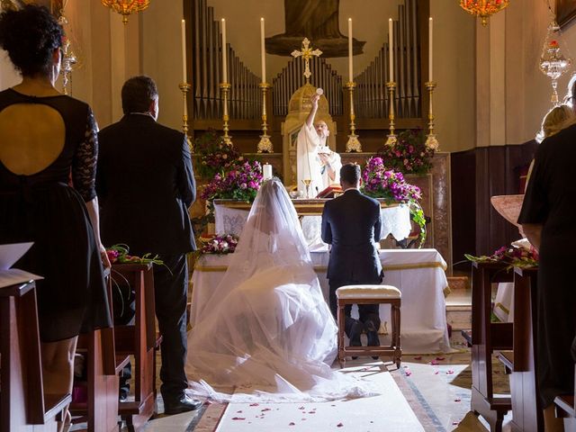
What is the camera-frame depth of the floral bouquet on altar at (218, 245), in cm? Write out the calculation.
Edges: (199, 244), (237, 244)
True size parallel to the image plane ~ 36.1 cm
Size in pixels = 237 - 199 = 38 px
Focal length ~ 820 px
Depth = focal length * true size / size in pixels = 820 * 36.1 / 38 = 779.0 cm
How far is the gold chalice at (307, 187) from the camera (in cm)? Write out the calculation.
Edges: (307, 178), (307, 198)
True size parallel to the image plane ~ 23.1 cm
Size in pixels = 198 - 178 = 20 px
Depth = focal length * true size / size in pixels = 820 * 23.1 / 20 = 947.1 cm
